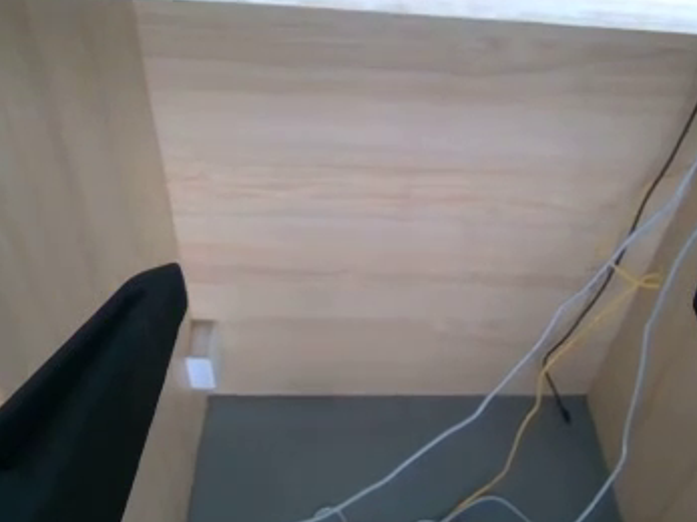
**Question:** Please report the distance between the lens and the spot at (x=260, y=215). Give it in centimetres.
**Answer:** roughly 97.3 cm

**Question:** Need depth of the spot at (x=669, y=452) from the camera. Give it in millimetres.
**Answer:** roughly 969 mm

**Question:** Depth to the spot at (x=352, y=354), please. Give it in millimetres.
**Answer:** roughly 1179 mm

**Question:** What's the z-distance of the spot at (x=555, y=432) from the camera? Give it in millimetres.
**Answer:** roughly 1202 mm

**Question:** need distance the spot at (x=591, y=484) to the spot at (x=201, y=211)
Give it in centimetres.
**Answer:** roughly 79.8 cm

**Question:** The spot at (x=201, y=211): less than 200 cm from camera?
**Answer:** yes

